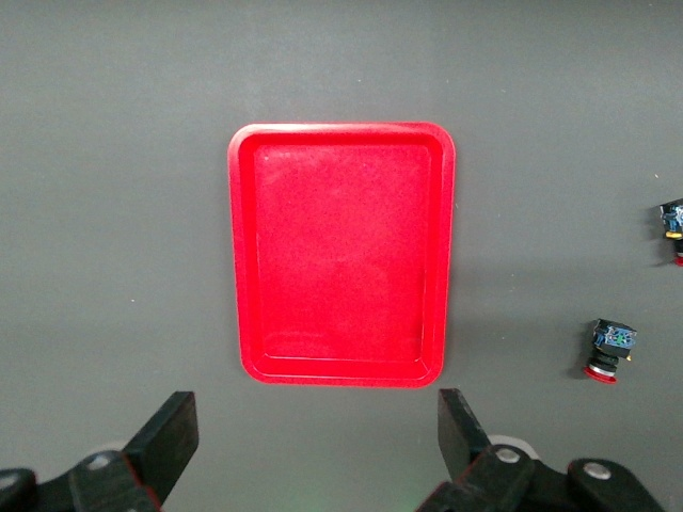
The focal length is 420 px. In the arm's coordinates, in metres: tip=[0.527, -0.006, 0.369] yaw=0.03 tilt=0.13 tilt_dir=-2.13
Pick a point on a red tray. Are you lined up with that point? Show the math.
Red tray: pixel (343, 205)
Where the gripper would land: (358, 251)
Gap right in the image ≈ -0.018 m
Gap up in the image ≈ 0.059 m
Image right, in the arm's axes = (cos(yaw), sin(yaw)) = (cos(0.03), sin(0.03)) = (1.000, 0.030)
Image up, in the arm's axes = (-sin(yaw), cos(yaw)) = (-0.030, 1.000)
Move = gap right × image right + gap up × image up = -0.018 × (1.000, 0.030) + 0.059 × (-0.030, 1.000) = (-0.020, 0.058) m
Target = tip + move = (0.527, -0.006) + (-0.020, 0.058) = (0.507, 0.052) m
Distance to move = √((-0.020)² + 0.058²) = 0.061 m
Lined up (within 0.02 m)? 0.061 ≥ 0.02, so no
